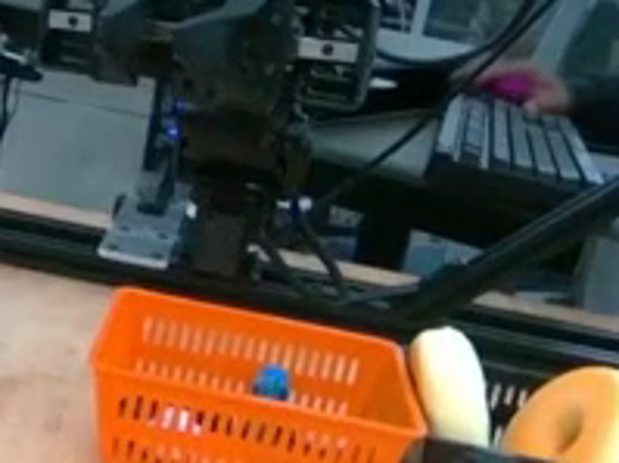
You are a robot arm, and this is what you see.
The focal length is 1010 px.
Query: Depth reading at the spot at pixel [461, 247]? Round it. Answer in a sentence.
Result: The spot at pixel [461, 247] sits about 106 centimetres away.
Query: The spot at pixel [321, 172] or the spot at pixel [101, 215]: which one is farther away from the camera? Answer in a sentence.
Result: The spot at pixel [321, 172] lies farther out.
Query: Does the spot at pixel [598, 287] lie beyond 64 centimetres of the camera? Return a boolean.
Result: true
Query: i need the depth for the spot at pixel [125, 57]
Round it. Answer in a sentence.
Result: That's 51 centimetres.
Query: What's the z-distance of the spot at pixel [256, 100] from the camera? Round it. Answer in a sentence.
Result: I'd estimate 52 centimetres.
